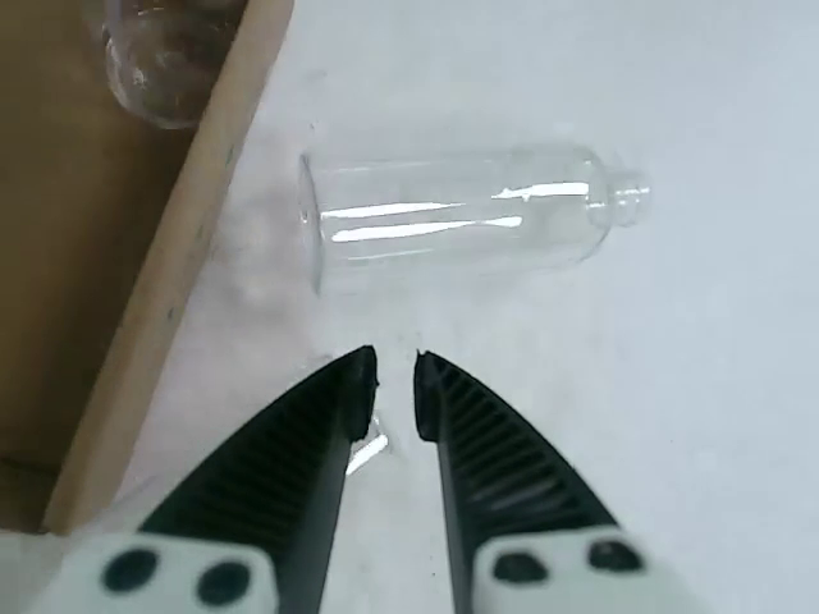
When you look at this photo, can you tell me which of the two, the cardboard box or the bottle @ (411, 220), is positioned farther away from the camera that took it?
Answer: bottle
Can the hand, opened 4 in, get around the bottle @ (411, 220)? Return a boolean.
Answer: true
